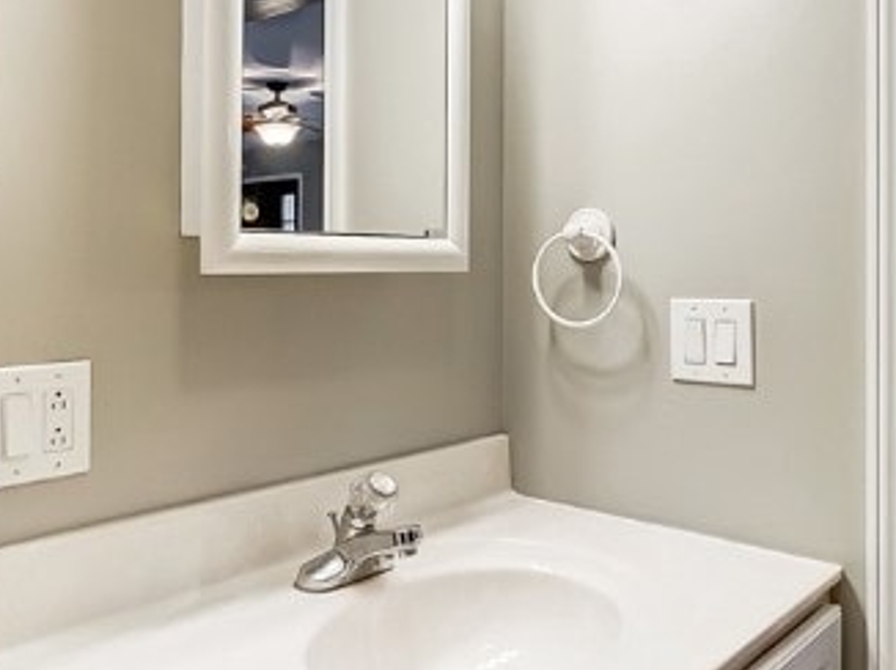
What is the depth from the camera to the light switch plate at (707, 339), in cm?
140.5
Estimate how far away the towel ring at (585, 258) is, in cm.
150.6
